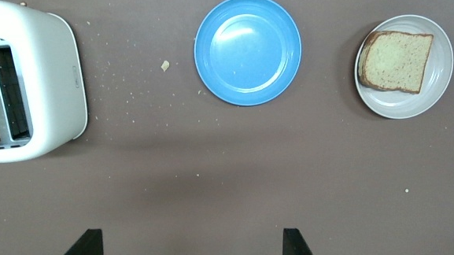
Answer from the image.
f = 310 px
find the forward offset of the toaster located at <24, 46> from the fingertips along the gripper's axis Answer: Approximately 25.2 centimeters
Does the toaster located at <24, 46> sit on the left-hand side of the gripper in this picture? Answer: Yes
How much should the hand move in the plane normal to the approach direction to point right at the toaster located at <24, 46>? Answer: 24.2 centimeters left, then 13.9 centimeters up
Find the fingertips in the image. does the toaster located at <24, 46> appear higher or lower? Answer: Higher
